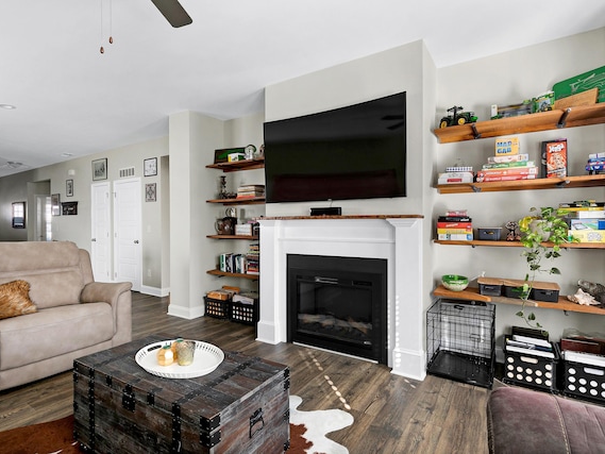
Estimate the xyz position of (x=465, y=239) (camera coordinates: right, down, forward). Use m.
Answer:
(1.30, 0.10, 2.76)

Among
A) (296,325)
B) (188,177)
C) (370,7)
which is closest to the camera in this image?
(370,7)

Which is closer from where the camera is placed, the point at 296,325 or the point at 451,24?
the point at 451,24

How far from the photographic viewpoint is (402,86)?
275 centimetres

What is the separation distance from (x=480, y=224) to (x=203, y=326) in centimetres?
305

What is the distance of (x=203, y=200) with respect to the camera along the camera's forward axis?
4450mm

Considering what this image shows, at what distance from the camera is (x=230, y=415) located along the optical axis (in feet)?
4.50

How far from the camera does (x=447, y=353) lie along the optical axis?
3.04 metres

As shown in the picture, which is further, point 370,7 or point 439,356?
point 439,356

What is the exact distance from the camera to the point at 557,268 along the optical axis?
2687 mm

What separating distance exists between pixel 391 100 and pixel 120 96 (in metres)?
2.97

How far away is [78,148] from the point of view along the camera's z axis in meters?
6.20

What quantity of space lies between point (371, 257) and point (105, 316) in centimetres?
225

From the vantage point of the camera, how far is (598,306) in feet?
7.78

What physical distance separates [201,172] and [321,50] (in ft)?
7.50

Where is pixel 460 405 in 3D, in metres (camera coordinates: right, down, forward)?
(1.02, 1.15, 2.22)

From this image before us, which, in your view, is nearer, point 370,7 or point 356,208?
point 370,7

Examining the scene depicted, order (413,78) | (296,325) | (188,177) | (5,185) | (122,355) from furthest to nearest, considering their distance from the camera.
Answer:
(5,185) → (188,177) → (296,325) → (413,78) → (122,355)

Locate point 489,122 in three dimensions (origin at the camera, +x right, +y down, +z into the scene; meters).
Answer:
(1.44, -0.80, 2.65)

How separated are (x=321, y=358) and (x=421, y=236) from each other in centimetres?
134

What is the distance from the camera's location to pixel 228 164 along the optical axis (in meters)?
4.22

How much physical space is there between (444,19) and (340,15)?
29.1 inches

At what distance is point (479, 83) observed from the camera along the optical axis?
296 centimetres
